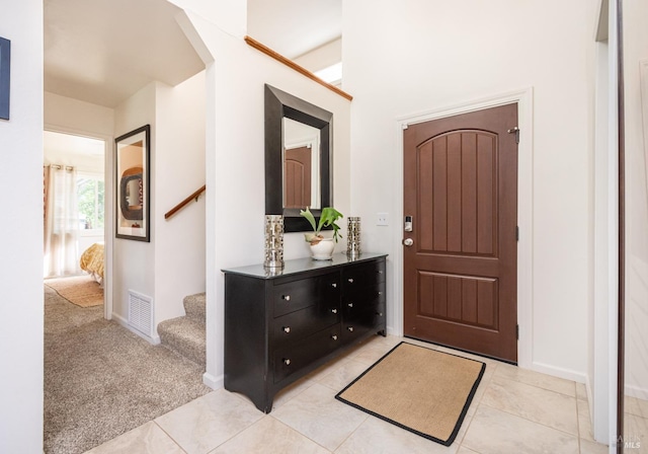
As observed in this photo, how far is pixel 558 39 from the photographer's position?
218cm

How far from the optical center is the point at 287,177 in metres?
2.57

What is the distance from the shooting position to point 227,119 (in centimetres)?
210

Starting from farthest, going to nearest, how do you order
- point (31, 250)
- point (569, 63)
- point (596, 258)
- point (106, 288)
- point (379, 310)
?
point (106, 288), point (379, 310), point (569, 63), point (596, 258), point (31, 250)

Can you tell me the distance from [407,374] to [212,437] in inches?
52.3

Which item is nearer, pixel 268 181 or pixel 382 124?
pixel 268 181

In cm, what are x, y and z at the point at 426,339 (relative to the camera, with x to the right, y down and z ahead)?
(93, 102, 279)

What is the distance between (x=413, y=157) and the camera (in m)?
2.84

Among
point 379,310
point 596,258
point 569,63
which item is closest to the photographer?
point 596,258

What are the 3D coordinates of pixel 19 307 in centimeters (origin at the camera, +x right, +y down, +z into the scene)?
(-128, 34, 130)

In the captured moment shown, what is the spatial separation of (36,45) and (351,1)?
2988mm

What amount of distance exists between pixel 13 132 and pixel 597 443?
3.02 meters

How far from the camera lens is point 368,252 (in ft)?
10.0

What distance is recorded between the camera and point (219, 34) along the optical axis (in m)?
2.05

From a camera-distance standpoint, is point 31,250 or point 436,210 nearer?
point 31,250

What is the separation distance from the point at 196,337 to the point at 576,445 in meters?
2.46

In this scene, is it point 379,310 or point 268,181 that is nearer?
point 268,181

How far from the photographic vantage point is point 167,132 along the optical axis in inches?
115

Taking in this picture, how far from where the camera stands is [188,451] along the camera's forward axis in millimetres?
1459

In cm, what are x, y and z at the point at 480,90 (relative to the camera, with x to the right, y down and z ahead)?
(128, -112, 251)

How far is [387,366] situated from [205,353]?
1.39 m

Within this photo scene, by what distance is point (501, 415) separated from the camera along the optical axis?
173 cm

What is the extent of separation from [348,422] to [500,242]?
1.73 m
